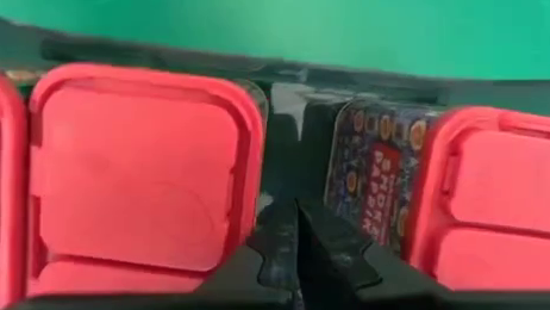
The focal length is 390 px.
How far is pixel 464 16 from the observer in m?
0.164

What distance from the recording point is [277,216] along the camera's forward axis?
87mm

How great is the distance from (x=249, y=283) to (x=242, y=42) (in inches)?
4.67

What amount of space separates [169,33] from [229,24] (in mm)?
24

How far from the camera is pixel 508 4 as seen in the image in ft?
0.539

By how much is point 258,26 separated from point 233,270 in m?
0.118

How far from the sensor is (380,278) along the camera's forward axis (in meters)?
0.061

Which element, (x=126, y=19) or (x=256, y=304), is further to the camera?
(x=126, y=19)

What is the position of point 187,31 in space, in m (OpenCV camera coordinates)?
(-0.036, -0.050, 0.155)

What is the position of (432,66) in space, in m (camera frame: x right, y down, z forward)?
(0.068, -0.038, 0.166)

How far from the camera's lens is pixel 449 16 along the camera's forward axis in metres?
0.163

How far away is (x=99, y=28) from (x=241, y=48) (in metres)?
0.057

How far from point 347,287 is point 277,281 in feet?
0.041

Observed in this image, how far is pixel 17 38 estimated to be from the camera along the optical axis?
0.150m

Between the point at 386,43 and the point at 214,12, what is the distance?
0.239 feet

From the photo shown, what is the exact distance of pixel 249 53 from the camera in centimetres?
15.8

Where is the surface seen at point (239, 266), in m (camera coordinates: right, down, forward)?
(-0.006, 0.018, 0.064)

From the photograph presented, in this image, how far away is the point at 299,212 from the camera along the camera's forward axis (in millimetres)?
91

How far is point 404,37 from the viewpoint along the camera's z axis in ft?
0.535

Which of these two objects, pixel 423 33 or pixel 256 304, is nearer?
pixel 256 304
